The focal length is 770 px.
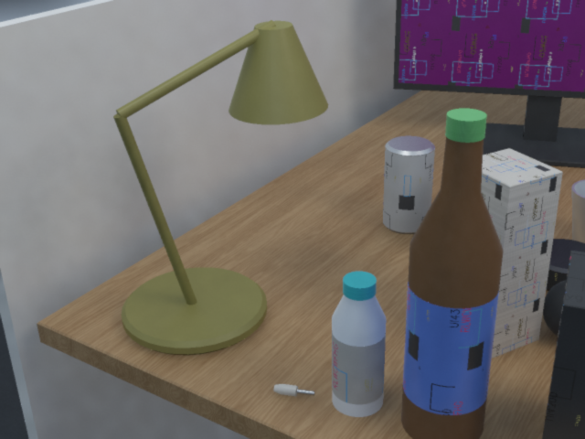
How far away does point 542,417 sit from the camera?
0.73m

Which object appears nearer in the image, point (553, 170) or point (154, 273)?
point (553, 170)

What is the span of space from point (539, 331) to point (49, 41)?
0.62 meters

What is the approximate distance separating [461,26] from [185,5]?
1.627 feet

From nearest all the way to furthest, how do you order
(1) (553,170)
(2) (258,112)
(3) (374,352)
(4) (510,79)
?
(3) (374,352) < (1) (553,170) < (2) (258,112) < (4) (510,79)

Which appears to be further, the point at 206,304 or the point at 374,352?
the point at 206,304

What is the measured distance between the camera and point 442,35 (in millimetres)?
1295

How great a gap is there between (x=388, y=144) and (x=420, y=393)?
17.23 inches

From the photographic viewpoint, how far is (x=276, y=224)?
1100 millimetres

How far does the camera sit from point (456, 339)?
0.64 meters

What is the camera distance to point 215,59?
2.569 feet

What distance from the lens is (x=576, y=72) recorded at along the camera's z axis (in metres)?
1.27

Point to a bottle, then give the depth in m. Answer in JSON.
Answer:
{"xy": [452, 295], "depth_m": 0.620}

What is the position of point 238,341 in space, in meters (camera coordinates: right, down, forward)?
(-0.059, 0.132, 0.837)

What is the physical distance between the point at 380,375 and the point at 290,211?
1.476ft

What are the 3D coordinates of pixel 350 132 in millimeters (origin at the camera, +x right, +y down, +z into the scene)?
(112, -169, 1498)

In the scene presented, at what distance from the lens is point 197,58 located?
3.512 feet

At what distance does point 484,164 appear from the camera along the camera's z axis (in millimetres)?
769
